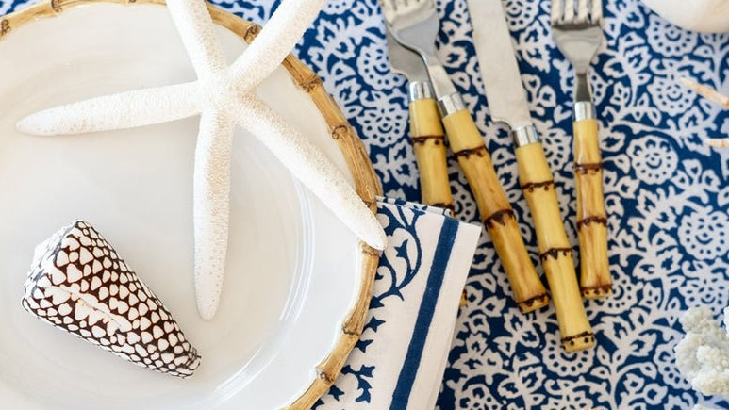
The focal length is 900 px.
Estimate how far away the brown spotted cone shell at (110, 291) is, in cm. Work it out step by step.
Edge pixels: (49, 237), (188, 377)
Actual size ≈ 12.2 cm
Size in pixels = √((188 - 49)² + (377 - 237)²) = 197 px
Distance = focal length · actual size / size in pixels = 900 · 12.2 / 197 = 55.7 cm
